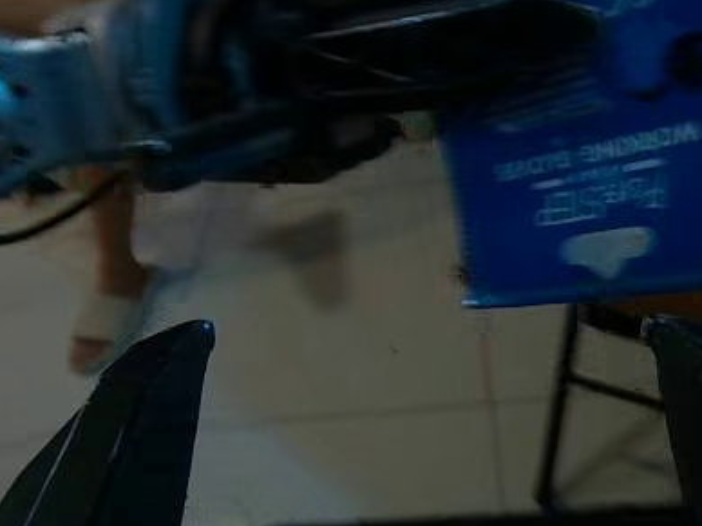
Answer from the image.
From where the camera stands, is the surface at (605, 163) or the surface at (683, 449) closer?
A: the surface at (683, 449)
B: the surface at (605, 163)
A
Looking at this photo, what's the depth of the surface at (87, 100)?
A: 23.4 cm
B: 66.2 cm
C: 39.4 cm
A
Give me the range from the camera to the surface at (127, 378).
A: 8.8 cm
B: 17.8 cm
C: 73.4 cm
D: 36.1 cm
A
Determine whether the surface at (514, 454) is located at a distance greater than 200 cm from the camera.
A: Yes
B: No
B
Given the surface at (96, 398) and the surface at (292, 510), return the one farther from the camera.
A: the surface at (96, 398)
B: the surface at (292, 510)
B
